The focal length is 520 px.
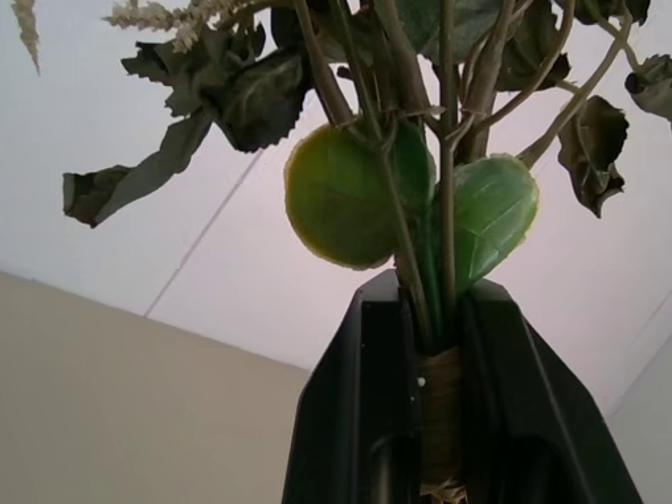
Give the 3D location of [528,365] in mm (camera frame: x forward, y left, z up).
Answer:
(68, -26, -15)

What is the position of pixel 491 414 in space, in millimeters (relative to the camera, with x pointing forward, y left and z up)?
(63, -19, -20)

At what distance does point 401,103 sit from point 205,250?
0.531 m

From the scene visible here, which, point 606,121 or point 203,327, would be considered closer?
point 606,121

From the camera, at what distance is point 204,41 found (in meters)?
0.091

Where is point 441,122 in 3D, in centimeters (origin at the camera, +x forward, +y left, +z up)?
(8.4, -1.7, 2.1)

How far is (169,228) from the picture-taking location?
0.558 metres

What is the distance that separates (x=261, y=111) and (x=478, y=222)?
4.2 centimetres

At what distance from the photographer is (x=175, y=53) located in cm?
9.4

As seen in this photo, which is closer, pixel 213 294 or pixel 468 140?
pixel 468 140

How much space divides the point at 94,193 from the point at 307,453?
7.0cm

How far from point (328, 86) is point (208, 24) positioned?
0.024 metres

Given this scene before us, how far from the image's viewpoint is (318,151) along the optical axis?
0.088m

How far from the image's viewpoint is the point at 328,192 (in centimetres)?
8.5

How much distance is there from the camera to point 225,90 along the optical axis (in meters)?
0.092

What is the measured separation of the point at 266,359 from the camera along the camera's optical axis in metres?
0.724

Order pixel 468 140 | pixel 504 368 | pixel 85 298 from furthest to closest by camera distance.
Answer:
pixel 85 298 → pixel 468 140 → pixel 504 368

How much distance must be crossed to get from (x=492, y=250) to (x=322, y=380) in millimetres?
34

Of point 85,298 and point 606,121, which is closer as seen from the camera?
point 606,121

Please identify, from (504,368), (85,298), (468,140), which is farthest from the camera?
(85,298)

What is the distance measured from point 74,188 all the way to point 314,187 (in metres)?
0.050

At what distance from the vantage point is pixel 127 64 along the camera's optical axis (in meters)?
0.103

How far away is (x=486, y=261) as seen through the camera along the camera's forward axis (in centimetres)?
8.3
